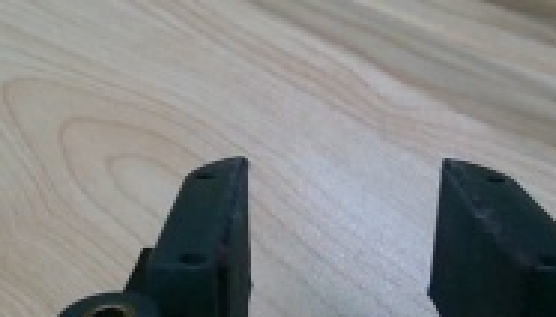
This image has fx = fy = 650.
Do you think the surface at (x=198, y=73) or the surface at (x=186, y=285) is closer to the camera? surface at (x=186, y=285)
I'd like the distance from the camera to the surface at (x=548, y=309). Measure in centimetres. Just the number. 7.0
How far is the surface at (x=103, y=73) from where the picture was taken? Measure in centimetres. Just the number. 18.9
Give an estimate of the distance between the surface at (x=130, y=261) and the surface at (x=186, y=285). Measure in centimetres. Just the number. 7.7
Which of the two, the surface at (x=192, y=7) or the surface at (x=425, y=264), is further from the camera? surface at (x=192, y=7)
How far away from the viewer does the surface at (x=130, y=261) sit? Measure in centimetres. Just the number. 14.4
Judging from the image, how far is the surface at (x=103, y=73) from the surface at (x=192, y=7)? Measure in centimetres. Just the number. 3.5
How far do you reckon the surface at (x=198, y=73) is from the surface at (x=548, y=309)? Measure in centimetres. Just the number. 13.0
